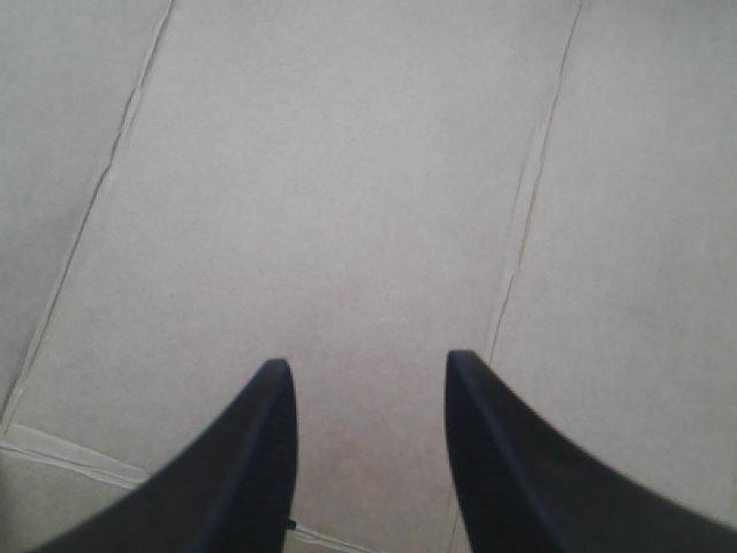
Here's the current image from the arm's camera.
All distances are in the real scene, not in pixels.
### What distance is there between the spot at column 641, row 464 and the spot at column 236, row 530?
21.3 centimeters or so.

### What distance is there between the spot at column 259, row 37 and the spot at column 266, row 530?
22.6 centimeters or so.

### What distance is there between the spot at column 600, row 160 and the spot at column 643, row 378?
9.6 centimeters or so.

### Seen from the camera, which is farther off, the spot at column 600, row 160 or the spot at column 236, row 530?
The spot at column 600, row 160, by depth.

